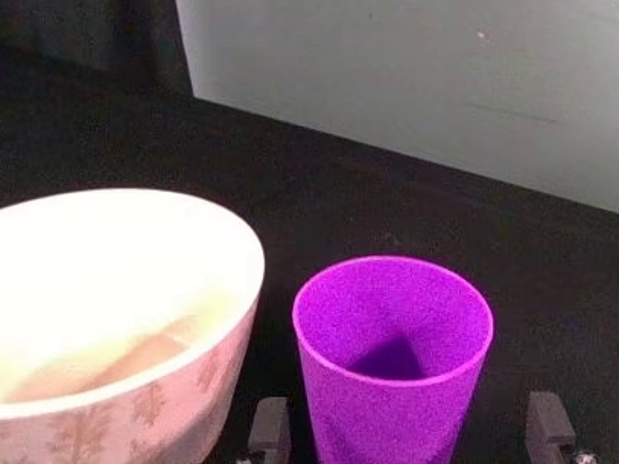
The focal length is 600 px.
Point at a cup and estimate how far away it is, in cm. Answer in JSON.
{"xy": [393, 384], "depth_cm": 16.3}
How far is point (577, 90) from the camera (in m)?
0.70
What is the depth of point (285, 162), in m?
0.48
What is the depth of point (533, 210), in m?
0.42
